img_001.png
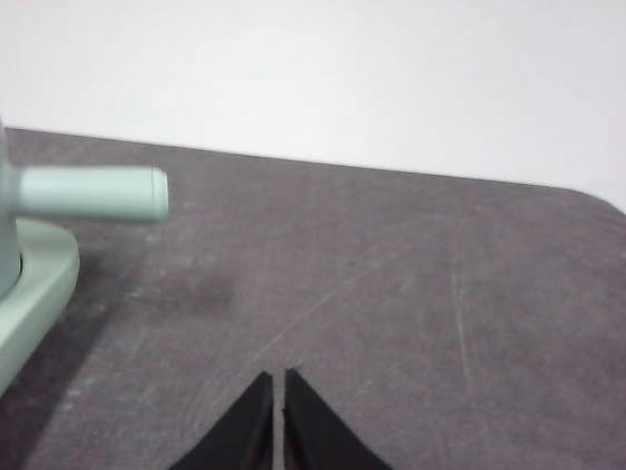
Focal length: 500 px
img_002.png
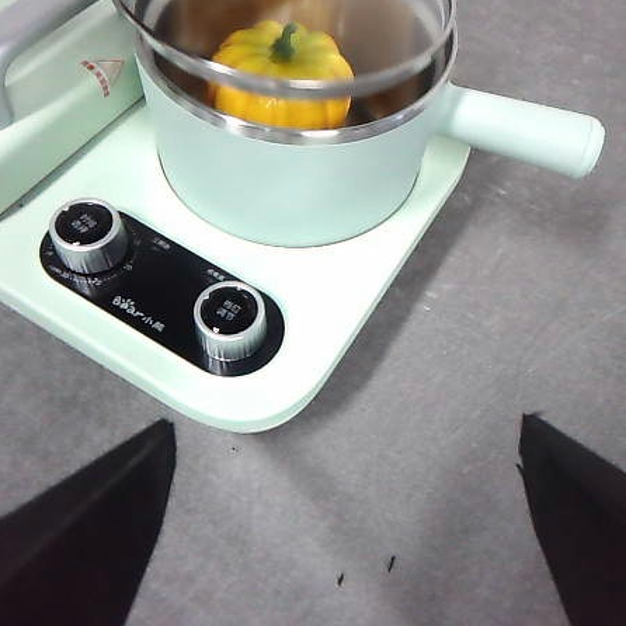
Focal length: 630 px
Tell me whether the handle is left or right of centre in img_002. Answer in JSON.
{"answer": "right"}

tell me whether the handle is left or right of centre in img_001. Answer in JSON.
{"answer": "left"}

